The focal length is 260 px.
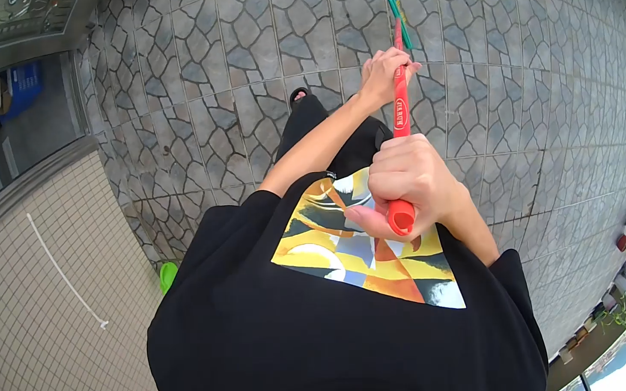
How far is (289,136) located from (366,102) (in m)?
0.309

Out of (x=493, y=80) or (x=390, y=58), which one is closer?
(x=390, y=58)

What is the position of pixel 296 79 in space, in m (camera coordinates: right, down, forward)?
(-0.092, -0.608, 1.289)

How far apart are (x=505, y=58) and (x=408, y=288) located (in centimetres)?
165.2

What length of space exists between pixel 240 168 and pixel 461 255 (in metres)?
1.431

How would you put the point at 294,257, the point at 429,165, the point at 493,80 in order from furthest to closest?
1. the point at 493,80
2. the point at 294,257
3. the point at 429,165

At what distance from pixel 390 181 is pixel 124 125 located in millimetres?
1828

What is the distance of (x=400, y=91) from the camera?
0.366 meters

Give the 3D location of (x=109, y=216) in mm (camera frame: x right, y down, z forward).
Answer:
(-1471, 157, 1480)

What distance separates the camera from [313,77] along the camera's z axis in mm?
1299

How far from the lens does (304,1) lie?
1080 mm

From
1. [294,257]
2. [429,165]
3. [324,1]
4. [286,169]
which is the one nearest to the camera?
[429,165]

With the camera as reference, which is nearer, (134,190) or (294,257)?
(294,257)

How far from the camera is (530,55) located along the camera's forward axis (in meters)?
1.059

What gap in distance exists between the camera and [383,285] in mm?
227

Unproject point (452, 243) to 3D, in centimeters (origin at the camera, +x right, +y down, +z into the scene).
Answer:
(17.9, 6.4, 30.3)

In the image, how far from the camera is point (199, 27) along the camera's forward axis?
1129 mm

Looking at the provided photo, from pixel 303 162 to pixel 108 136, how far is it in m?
1.787

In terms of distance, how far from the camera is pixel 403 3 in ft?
3.464

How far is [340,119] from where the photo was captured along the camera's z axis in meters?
0.422

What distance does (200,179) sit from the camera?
1587mm

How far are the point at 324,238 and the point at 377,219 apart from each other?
0.061 meters
